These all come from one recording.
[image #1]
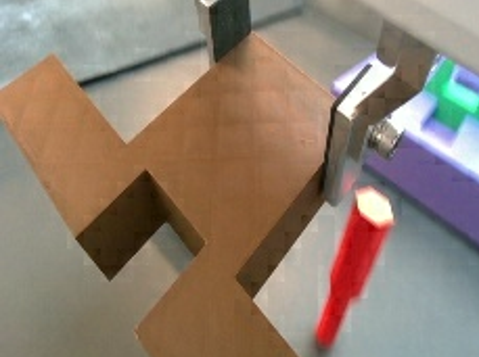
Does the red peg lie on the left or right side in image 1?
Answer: Right
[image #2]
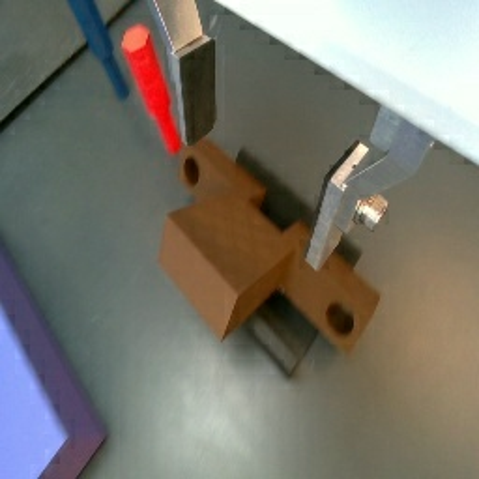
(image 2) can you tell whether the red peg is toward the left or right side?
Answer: Left
